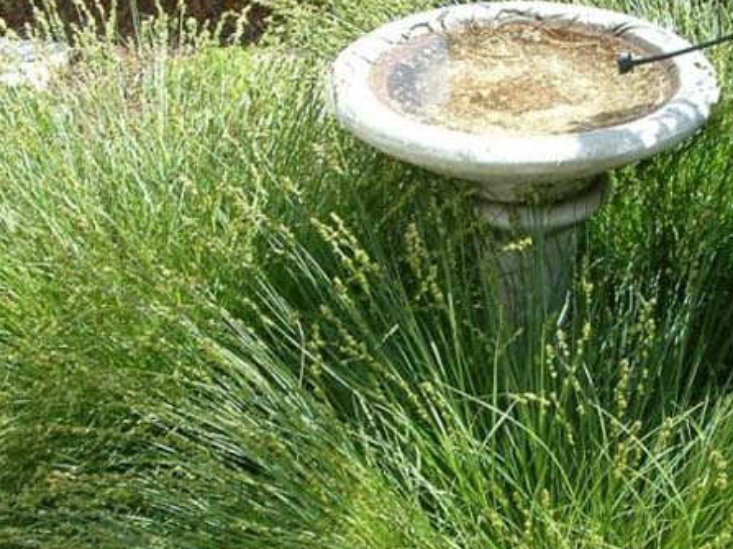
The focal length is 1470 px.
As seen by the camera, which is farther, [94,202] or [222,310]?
[94,202]

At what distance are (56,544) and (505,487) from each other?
2.39 ft

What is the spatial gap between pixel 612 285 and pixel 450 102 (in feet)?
1.61

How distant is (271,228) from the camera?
9.61 ft

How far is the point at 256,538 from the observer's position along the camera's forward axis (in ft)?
7.61

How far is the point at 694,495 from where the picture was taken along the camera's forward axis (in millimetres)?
2188

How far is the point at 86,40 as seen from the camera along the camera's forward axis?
11.8 feet

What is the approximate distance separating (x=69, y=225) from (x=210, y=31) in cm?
223

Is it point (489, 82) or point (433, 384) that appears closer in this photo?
point (433, 384)

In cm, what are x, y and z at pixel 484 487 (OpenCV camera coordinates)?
(19, 34, 231)

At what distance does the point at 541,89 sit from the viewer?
2978mm

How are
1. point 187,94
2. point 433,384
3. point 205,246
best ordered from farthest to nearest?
point 187,94
point 205,246
point 433,384

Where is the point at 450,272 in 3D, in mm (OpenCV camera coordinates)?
(148, -3, 2607)

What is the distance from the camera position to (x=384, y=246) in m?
2.99

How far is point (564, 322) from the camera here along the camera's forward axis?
8.83 feet

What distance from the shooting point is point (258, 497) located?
2.43 metres

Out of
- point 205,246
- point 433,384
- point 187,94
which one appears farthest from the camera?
point 187,94

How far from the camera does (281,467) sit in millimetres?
2320

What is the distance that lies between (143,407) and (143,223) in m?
0.65

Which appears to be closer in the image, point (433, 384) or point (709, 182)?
point (433, 384)

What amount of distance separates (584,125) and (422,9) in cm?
100

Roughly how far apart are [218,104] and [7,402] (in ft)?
3.26

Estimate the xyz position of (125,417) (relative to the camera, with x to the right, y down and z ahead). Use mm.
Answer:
(-436, 261, 2738)
